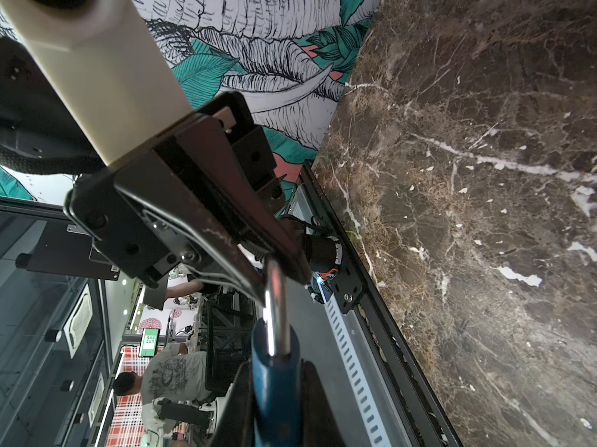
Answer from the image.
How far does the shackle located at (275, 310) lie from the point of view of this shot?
I'd say 68 millimetres.
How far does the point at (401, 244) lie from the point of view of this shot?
I'd say 351 millimetres.
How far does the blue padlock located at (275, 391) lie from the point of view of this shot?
I'd say 64 millimetres.
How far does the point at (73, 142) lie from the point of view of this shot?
I'd say 143 millimetres.
